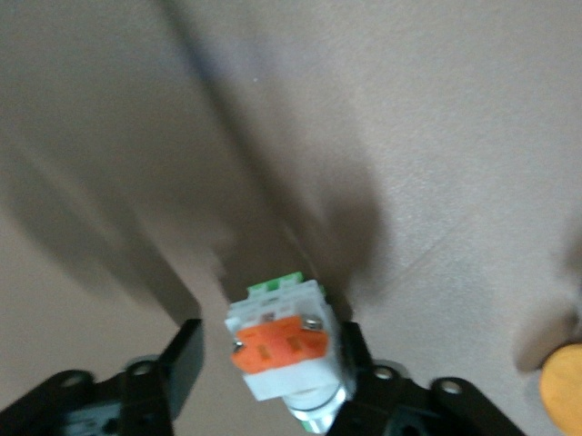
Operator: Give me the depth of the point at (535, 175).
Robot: Depth: 125 mm.
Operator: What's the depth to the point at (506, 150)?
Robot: Roughly 121 mm.
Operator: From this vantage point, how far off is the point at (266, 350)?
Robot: Depth: 126 mm.
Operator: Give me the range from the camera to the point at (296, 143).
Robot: Around 124 mm.
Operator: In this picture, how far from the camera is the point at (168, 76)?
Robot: About 116 mm.
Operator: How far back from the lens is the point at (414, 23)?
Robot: The depth is 107 mm.
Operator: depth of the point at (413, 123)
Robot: About 119 mm from the camera.
